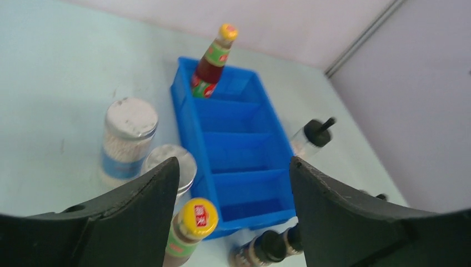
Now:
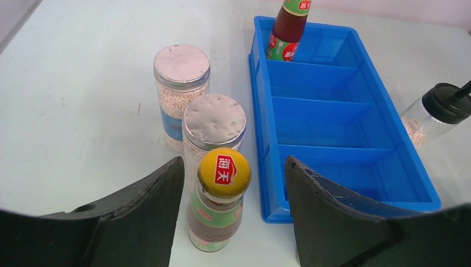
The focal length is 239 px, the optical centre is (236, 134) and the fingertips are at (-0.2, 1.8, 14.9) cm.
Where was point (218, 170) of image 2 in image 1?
[197, 217]
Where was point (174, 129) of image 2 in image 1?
[117, 170]
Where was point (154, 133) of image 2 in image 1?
[84, 171]
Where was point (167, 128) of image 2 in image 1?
[109, 170]
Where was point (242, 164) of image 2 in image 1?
[211, 209]
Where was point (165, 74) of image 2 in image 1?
[119, 127]
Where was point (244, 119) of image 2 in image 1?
[194, 165]
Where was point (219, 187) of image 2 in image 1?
[199, 229]
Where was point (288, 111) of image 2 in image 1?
[214, 143]
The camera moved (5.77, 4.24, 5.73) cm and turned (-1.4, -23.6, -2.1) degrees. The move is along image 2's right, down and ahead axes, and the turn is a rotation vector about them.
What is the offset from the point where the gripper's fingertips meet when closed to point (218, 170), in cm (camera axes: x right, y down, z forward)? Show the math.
Same point in image 1: (197, 217)
Lens distortion: small
Without the rotation = (197, 217) rotated by (1.4, 23.6, 2.1) degrees = (294, 212)
Disparity in x = 294 − 218 = 76 px
Pixels from centre = 294 − 236 = 58 px
Depth = (focal length × move right − pixels from centre × move ahead) ÷ disparity = (239 × 5.77 − 58 × 5.73) ÷ 76 = (1379.03 − 332.34) ÷ 76 = 1046.69 ÷ 76 = 13.8 cm
Right of the camera = (x − centre x) × depth ÷ focal length = (218 − 236) × 13.8 ÷ 239 = -1.0 cm
Down from the camera = (y − centre y) × depth ÷ focal length = (170 − 134) × 13.8 ÷ 239 = 2.1 cm
From the fingertips = (right, down, depth) − fingertips = (-1.0, 2.1, 13.8) − (-0.2, 1.8, 14.9) = (-0.8, 0.3, -1.1) cm
Would closing now pinch that exact spot? yes
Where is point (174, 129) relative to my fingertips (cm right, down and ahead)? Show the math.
Same point in image 1: (117, 170)
Lens distortion: small
Without the rotation = (117, 170) rotated by (1.4, 23.6, 2.1) degrees = (223, 158)
Disparity in x = 223 − 174 = 49 px
Pixels from centre = 223 − 236 = -13 px
Depth = (focal length × move right − pixels from centre × move ahead) ÷ disparity = (239 × 5.77 − (-13) × 5.73) ÷ 49 = (1379.03 − (-74.49)) ÷ 49 = 1453.52 ÷ 49 = 29.7 cm
Right of the camera = (x − centre x) × depth ÷ focal length = (174 − 236) × 29.7 ÷ 239 = -7.7 cm
Down from the camera = (y − centre y) × depth ÷ focal length = (129 − 134) × 29.7 ÷ 239 = -0.6 cm
From the fingertips = (right, down, depth) − fingertips = (-7.7, -0.6, 29.7) − (-0.2, 1.8, 14.9) = (-7.5, -2.4, 14.8) cm
Would closing now pinch that exact spot? no
